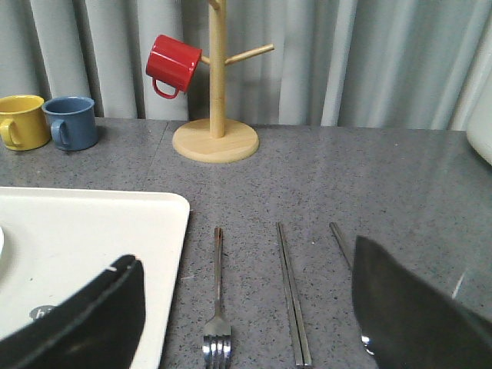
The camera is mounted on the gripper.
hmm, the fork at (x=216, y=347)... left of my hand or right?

left

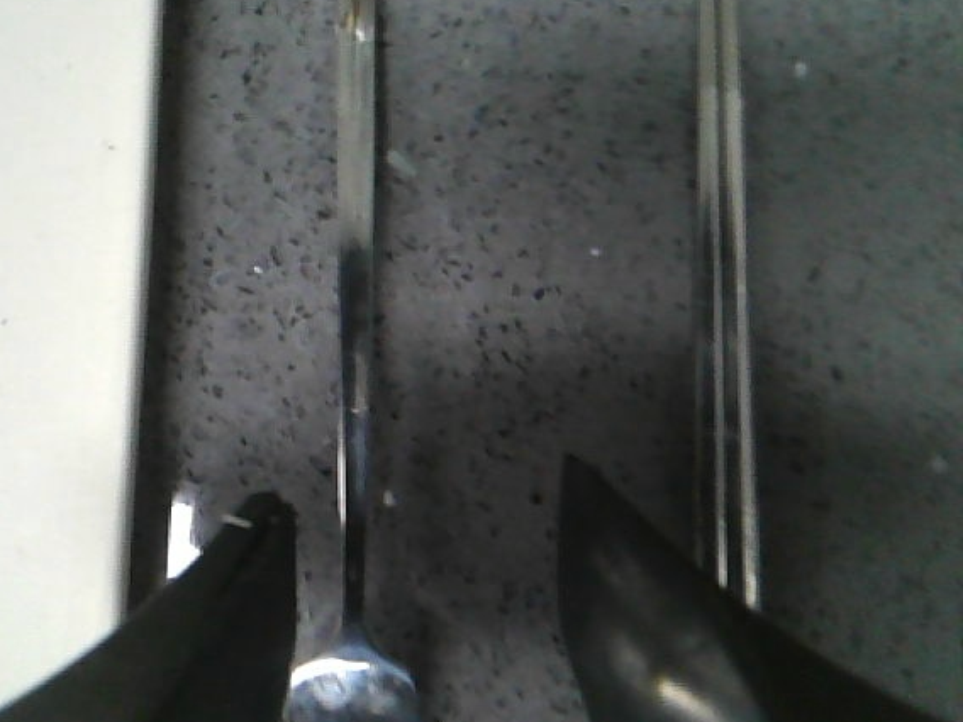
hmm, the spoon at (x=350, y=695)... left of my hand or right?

left

